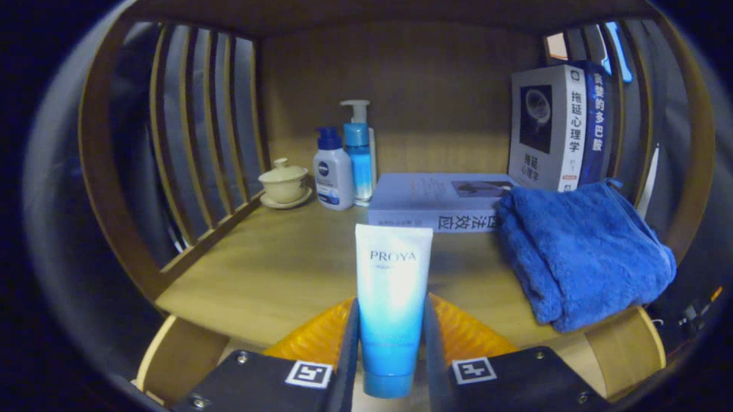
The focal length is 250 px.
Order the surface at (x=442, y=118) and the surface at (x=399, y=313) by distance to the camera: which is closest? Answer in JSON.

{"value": "surface at (x=399, y=313)"}

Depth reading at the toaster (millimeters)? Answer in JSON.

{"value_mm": null}

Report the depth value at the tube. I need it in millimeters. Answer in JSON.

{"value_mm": 118}

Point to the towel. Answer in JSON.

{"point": [583, 256]}

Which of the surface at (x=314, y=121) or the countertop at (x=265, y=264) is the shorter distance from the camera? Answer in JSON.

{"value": "countertop at (x=265, y=264)"}

